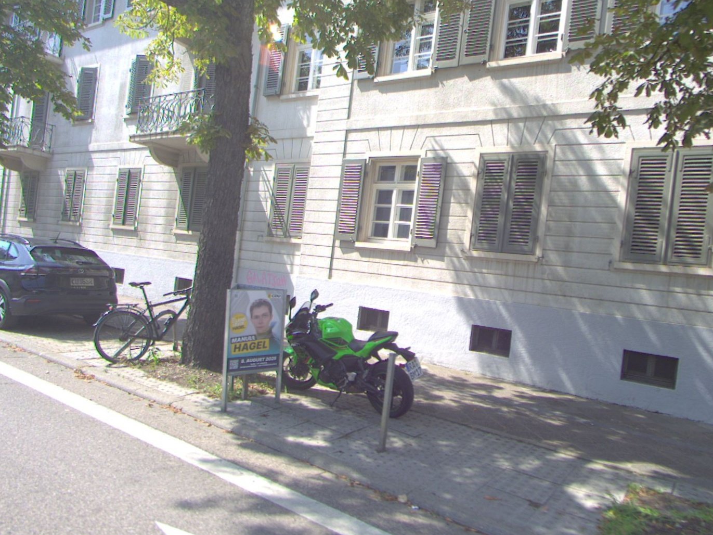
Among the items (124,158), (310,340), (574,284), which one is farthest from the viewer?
(124,158)

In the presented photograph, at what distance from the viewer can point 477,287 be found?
9.04 m

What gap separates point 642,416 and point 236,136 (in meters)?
6.59

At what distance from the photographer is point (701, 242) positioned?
22.8 ft

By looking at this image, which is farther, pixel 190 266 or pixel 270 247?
pixel 190 266

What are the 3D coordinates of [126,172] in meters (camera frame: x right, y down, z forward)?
(-6.99, -2.80, 16.73)

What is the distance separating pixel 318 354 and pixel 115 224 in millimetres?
13136

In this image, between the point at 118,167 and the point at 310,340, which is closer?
the point at 310,340

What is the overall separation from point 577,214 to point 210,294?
18.7ft

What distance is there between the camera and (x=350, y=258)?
35.6 ft

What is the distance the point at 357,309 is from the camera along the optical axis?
10.6m

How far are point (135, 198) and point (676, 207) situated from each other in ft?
48.0

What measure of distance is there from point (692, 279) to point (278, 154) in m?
9.33

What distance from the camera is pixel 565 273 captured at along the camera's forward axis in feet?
26.5

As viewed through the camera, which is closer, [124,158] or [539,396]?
[539,396]

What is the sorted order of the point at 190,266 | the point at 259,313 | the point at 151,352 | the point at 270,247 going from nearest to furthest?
the point at 259,313 → the point at 151,352 → the point at 270,247 → the point at 190,266

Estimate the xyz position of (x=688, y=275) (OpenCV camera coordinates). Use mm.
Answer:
(4819, 98, 6996)

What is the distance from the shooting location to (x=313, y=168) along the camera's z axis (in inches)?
461

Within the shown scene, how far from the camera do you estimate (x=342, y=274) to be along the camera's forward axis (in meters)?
10.9

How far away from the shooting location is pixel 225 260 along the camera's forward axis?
6.88 metres

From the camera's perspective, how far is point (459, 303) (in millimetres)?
9147

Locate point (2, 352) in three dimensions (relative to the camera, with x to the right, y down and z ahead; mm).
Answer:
(-4876, 1139, 7626)

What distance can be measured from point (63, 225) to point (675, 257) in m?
18.9
